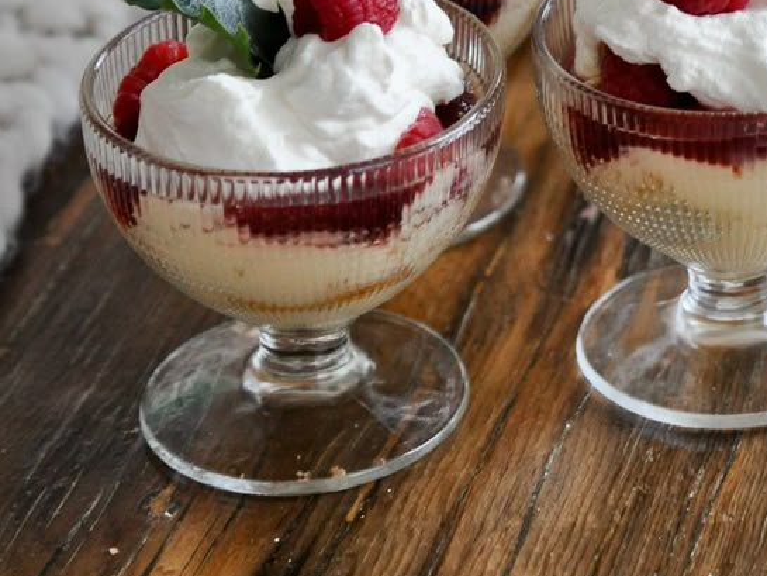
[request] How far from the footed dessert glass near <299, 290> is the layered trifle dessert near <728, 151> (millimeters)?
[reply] 94 millimeters.
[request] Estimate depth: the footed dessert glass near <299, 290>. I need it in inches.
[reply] 25.0 inches.
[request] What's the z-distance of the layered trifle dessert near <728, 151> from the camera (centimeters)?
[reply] 63.1 centimeters.
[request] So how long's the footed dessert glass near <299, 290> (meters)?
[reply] 0.103 meters.
